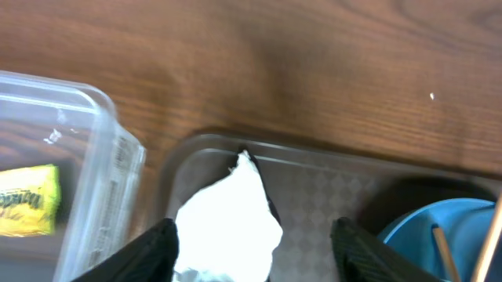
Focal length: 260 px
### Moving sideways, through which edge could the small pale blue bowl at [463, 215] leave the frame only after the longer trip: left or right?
Left.

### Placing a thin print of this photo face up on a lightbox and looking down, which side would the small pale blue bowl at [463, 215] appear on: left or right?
Right.

